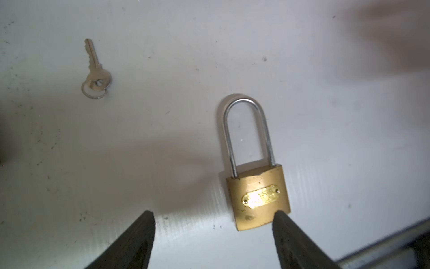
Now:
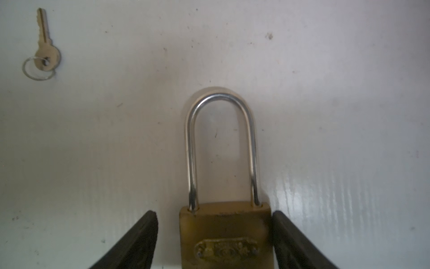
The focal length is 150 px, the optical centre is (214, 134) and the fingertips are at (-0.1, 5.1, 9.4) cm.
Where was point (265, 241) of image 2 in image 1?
[282, 185]
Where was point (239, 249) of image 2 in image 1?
[269, 193]
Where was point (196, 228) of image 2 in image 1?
[241, 186]
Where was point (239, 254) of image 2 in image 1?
[270, 196]
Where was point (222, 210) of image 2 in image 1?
[253, 173]
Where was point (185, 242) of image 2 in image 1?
[235, 198]
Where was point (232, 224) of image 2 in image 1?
[262, 179]
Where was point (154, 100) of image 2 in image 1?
[194, 106]
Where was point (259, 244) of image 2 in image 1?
[279, 188]
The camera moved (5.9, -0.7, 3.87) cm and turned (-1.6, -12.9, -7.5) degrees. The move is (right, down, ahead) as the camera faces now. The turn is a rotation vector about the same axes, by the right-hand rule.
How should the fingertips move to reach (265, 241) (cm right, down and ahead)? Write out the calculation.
In image 1: (282, 185)
Lens distortion: small
With the camera's turn undone = (282, 185) rotated by (1.6, 12.9, 7.5) degrees = (319, 199)
Disparity in x = 319 - 265 = 54 px
Pixels from centre = 319 - 214 = 105 px
Depth = (focal length × move right - pixels from centre × move ahead) / disparity = (150 × 5.9 - 105 × 3.87) / 54 = (885 - 406.35) / 54 = 478.65 / 54 = 8.9 cm
Right of the camera ≈ 3.0 cm
Down from the camera ≈ 5.9 cm
From the fingertips = (right, down, depth) - fingertips = (3.0, 5.9, 8.9) - (-0.1, 5.1, 9.4) = (3.1, 0.8, -0.5) cm
Would the fingertips close on that exact spot? maybe
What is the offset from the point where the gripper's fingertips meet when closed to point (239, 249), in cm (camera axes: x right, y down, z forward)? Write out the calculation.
In image 1: (269, 193)
Lens distortion: small
With the camera's turn undone = (269, 193) rotated by (1.6, 12.9, 7.5) degrees = (301, 204)
Disparity in x = 301 - 239 = 62 px
Pixels from centre = 301 - 214 = 87 px
Depth = (focal length × move right - pixels from centre × move ahead) / disparity = (150 × 5.9 - 87 × 3.87) / 62 = (885 - 336.69) / 62 = 548.31 / 62 = 8.8 cm
Right of the camera ≈ 1.5 cm
Down from the camera ≈ 6.3 cm
From the fingertips = (right, down, depth) - fingertips = (1.5, 6.3, 8.8) - (-0.1, 5.1, 9.4) = (1.6, 1.2, -0.6) cm
Would the fingertips close on that exact spot? yes
